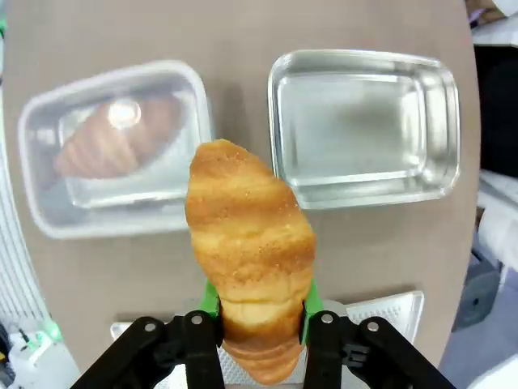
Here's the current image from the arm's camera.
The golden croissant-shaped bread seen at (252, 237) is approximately 5 centimetres in width.
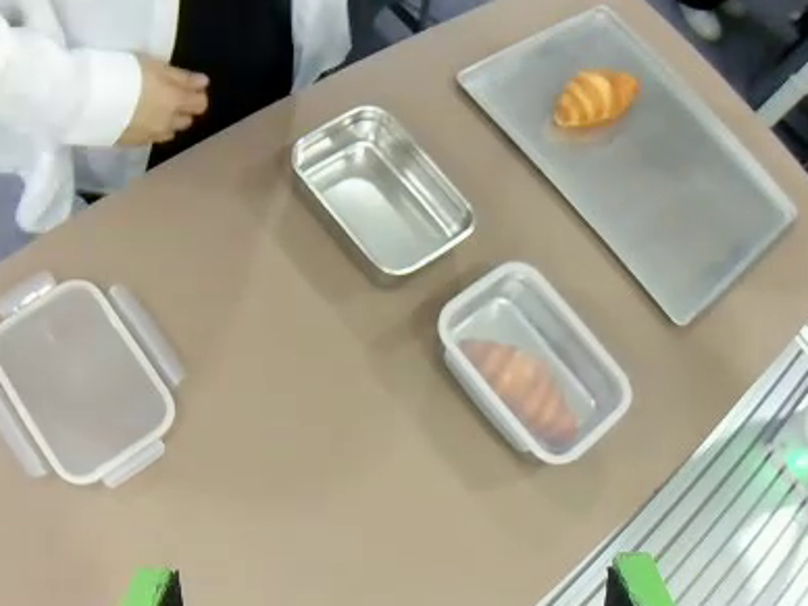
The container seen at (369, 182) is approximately 19 centimetres in width.
